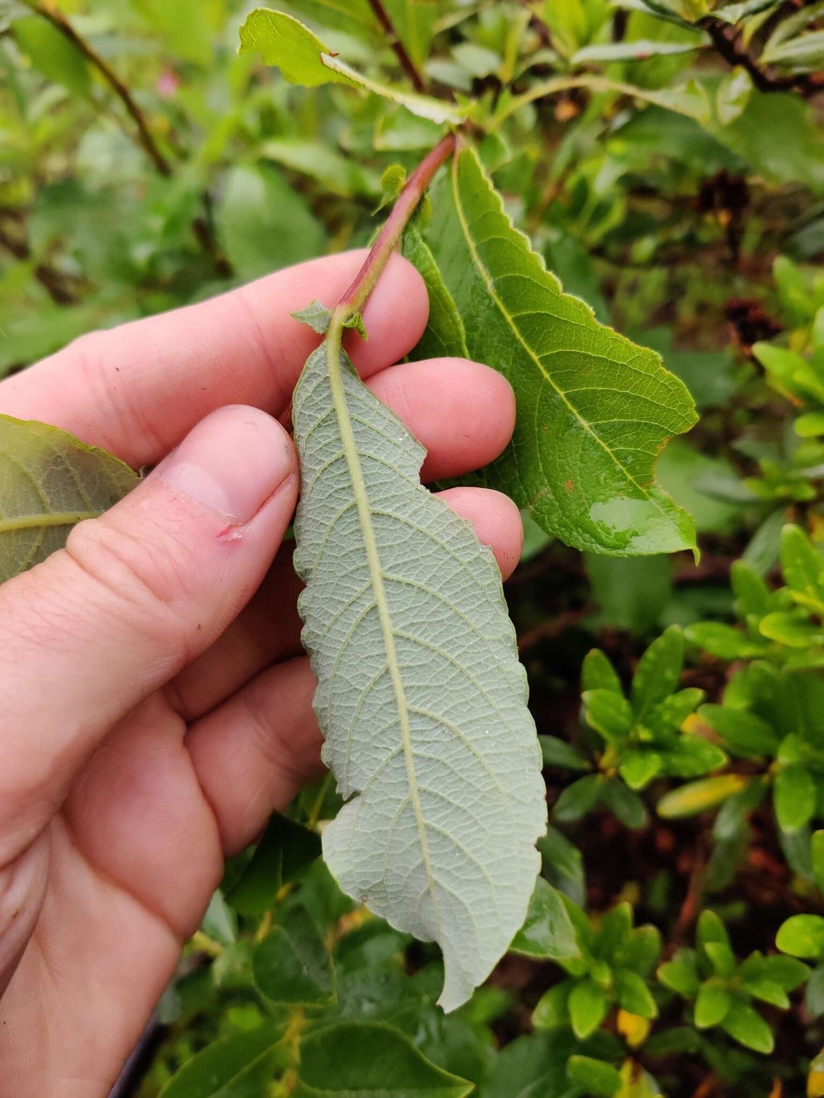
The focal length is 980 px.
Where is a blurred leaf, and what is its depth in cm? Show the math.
Location: (324, 62)
Opposite edges: (241, 28), (458, 122)
Size in the image = sqrt((458 - 241)^2 + (122 - 28)^2) = 236 px
Physical size: about 3.3 cm
Distance from the camera = focal length * physical size / size in the image = 980 * 3.3 / 236 = 13.7 cm
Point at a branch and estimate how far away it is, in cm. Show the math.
Location: (389, 234)
Opposite edges: (328, 341), (450, 133)
Size in the image = sqrt((450 - 328)^2 + (341 - 133)^2) = 241 px
Physical size: about 3.7 cm
Distance from the camera = focal length * physical size / size in the image = 980 * 3.7 / 241 = 15.0 cm
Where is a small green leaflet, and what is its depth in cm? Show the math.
Location: (413, 684)
Opposite edges: (325, 344), (468, 997)
Size in the image = sqrt((468 - 325)^2 + (997 - 344)^2) = 668 px
Physical size: about 9.1 cm
Distance from the camera = focal length * physical size / size in the image = 980 * 9.1 / 668 = 13.4 cm
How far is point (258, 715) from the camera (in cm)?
18.1
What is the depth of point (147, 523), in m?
0.137
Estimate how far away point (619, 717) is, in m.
0.158
